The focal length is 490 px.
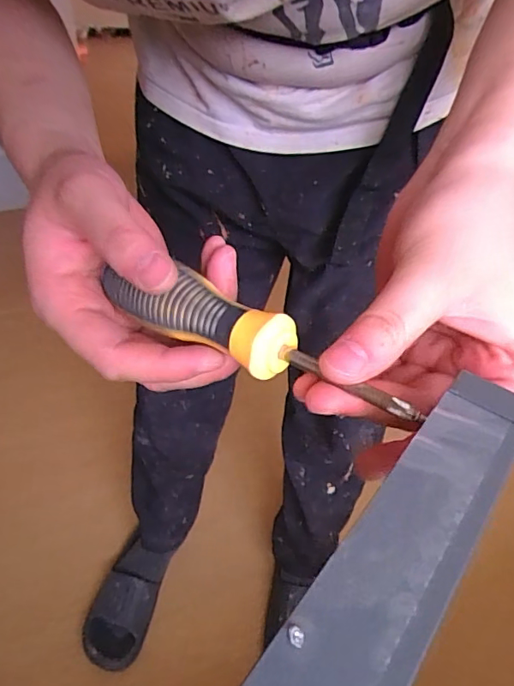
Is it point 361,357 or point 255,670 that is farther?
point 361,357

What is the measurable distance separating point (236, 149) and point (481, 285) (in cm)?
38.0

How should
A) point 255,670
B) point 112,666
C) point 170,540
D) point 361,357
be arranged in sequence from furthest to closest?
1. point 170,540
2. point 112,666
3. point 361,357
4. point 255,670

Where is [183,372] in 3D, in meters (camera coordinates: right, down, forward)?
(-0.030, 0.012, 0.197)

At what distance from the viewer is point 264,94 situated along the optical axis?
45.9cm

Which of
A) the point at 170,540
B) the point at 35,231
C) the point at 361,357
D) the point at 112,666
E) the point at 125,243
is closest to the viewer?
the point at 361,357

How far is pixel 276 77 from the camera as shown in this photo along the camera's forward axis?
0.441 meters

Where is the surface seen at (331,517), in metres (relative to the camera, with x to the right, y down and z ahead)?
(0.125, 0.295, 0.828)

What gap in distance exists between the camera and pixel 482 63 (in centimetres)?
26.8

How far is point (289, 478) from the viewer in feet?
2.726

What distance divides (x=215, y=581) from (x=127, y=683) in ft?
0.696

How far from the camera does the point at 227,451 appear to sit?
1.111 meters

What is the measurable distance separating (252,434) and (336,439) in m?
0.481

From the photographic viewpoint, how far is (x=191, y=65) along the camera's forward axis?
0.479 metres

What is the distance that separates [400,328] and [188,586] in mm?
888

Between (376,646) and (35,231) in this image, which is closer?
(376,646)

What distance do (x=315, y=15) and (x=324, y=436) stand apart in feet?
1.769

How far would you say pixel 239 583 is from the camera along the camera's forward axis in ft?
3.084

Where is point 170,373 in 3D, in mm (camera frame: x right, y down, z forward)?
(-35, 12, 198)

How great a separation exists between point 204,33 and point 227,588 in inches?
35.01

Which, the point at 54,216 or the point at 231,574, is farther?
the point at 231,574

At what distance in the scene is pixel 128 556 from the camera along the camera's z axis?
35.71 inches

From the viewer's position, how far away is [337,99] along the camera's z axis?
45.1 cm
